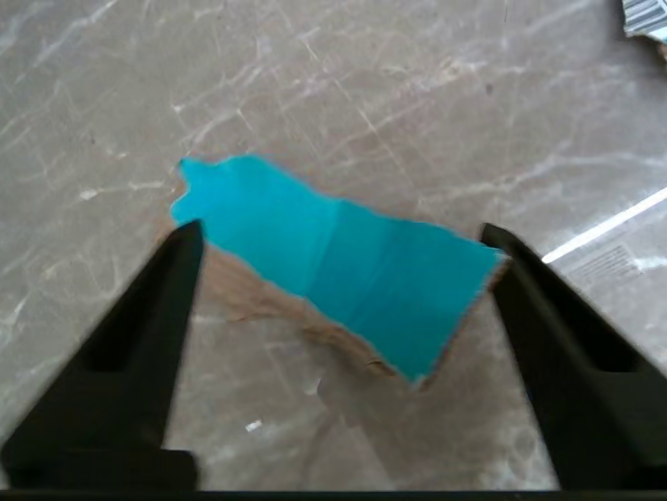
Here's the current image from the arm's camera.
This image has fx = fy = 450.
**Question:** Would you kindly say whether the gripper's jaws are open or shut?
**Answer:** Open

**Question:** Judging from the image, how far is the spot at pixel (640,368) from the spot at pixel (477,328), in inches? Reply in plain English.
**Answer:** My estimate is 2.5 inches.

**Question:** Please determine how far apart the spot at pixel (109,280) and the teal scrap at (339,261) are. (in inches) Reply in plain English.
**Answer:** Roughly 3.7 inches.

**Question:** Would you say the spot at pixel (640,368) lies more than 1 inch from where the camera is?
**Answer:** Yes.

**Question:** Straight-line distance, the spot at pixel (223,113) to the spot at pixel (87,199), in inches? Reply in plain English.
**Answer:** Roughly 2.6 inches in a straight line.

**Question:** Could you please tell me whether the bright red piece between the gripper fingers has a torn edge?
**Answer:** It's teal, not red, and yes.

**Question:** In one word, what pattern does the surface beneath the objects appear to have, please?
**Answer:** Marble

